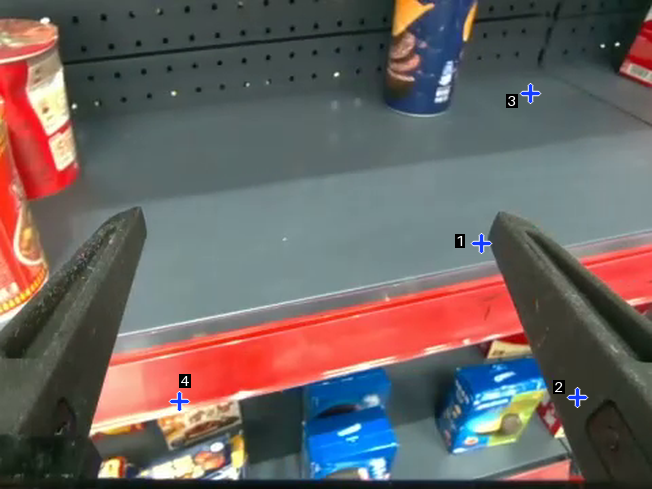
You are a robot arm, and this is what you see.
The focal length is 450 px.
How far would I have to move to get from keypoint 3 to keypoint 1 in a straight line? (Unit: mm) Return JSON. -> {"result_mm": 266}
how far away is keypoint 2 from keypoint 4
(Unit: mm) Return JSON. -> {"result_mm": 191}
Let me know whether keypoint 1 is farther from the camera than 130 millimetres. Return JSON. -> {"result": true}
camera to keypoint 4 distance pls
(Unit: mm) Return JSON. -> {"result_mm": 225}
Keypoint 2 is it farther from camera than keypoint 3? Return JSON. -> {"result": false}
